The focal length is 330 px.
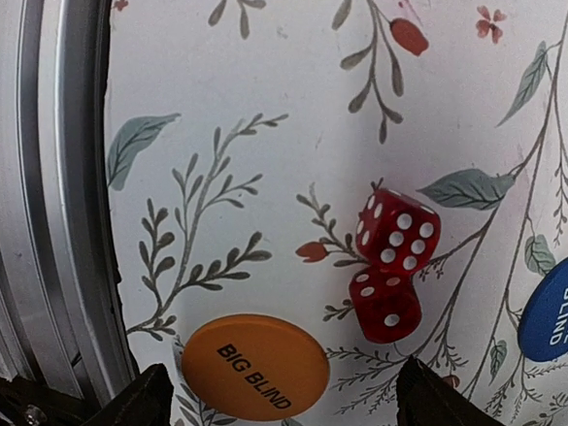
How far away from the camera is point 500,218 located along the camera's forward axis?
83 millimetres

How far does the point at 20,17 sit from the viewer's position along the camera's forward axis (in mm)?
67

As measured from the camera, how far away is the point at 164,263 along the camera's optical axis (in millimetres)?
90

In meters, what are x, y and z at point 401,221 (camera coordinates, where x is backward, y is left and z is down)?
(-0.079, -0.029, 0.002)

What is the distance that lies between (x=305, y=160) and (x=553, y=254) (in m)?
0.091

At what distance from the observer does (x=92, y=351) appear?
102mm

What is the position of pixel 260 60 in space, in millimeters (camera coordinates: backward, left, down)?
(-73, 5, -36)

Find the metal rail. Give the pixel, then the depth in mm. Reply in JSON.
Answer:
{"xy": [26, 176], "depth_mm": 82}

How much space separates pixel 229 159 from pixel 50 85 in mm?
58

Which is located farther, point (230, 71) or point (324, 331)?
point (324, 331)

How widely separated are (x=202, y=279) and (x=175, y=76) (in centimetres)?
5.6

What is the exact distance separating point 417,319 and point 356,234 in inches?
1.28

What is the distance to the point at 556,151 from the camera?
7.6 centimetres

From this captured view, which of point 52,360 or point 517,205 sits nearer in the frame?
point 517,205

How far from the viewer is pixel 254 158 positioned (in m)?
0.080

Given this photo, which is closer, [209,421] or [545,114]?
[545,114]

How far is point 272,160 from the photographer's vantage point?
81 millimetres

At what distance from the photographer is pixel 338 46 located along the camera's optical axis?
0.071 meters
